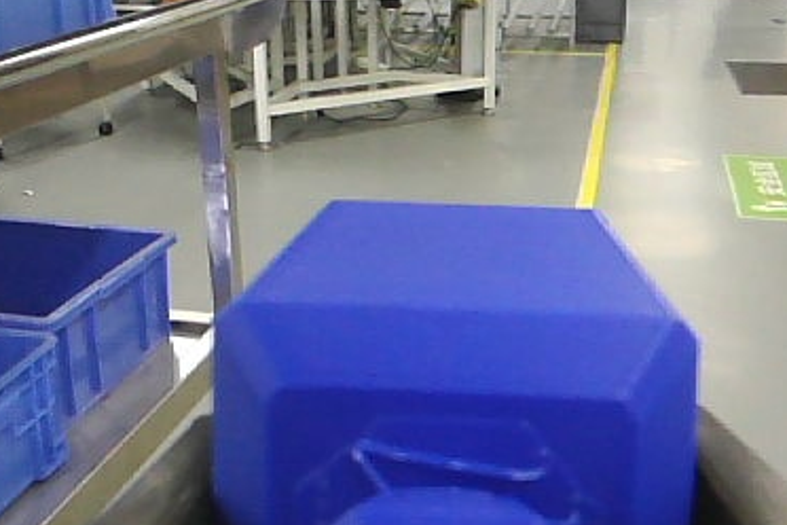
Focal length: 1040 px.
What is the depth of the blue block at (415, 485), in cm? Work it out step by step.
Physical span: about 4.4 cm
Edge pixels: (214, 480), (690, 493)
Span in pixels = sqrt((690 - 214)^2 + (493 - 480)^2) = 476 px
Depth = focal length * physical span / span in pixels = 1040 * 4.4 / 476 = 9.6 cm
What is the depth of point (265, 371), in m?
0.091
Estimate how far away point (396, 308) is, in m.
0.097
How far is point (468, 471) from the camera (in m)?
0.088
